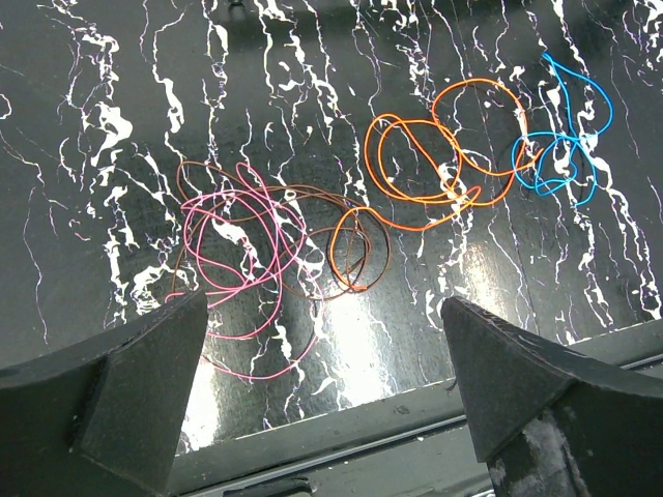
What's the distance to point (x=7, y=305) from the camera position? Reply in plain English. Point (x=7, y=305) has a depth from the camera of 0.324 m.
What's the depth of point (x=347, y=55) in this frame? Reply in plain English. The distance between the camera and point (x=347, y=55) comes out to 0.398 m.
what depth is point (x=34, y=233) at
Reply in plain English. Point (x=34, y=233) has a depth from the camera of 0.334 m.
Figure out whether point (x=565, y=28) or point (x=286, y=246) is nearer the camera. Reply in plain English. Weighing point (x=286, y=246) against point (x=565, y=28) for camera distance, the nearer is point (x=286, y=246).
